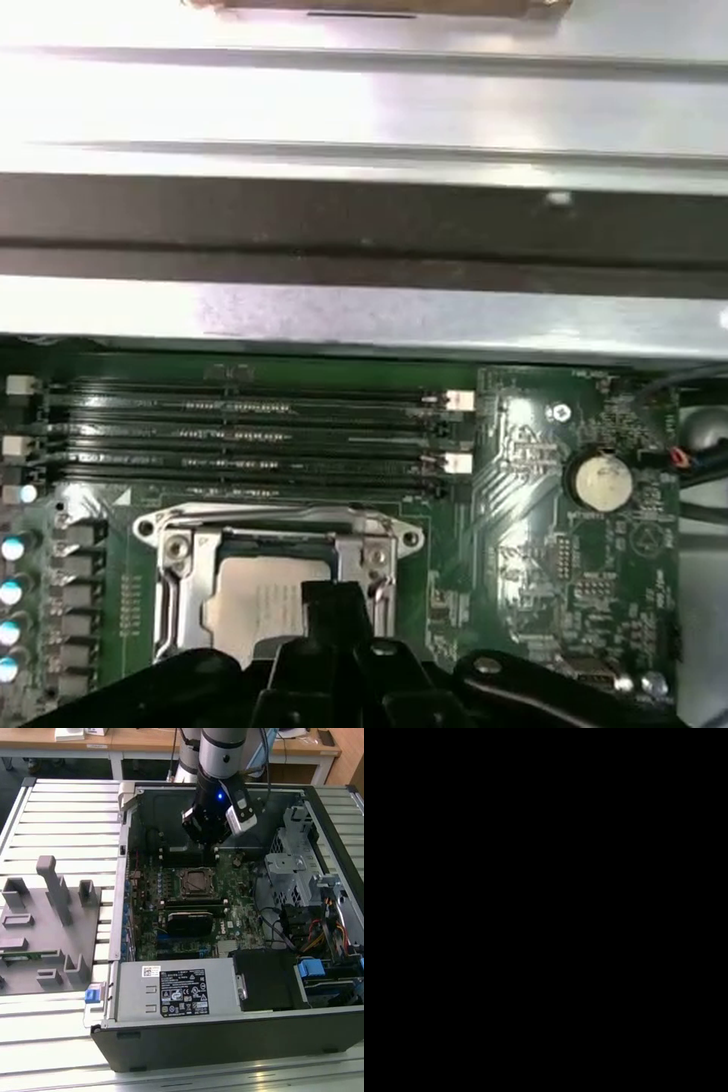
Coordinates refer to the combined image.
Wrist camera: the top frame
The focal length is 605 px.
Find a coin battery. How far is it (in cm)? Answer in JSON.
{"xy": [603, 479], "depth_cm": 20.8}
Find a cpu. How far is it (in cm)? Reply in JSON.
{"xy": [248, 608], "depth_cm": 20.5}
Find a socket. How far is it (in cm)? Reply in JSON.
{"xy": [181, 569], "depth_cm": 21.1}
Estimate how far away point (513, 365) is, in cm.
21.6
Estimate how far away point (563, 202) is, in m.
0.066
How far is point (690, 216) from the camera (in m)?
0.066
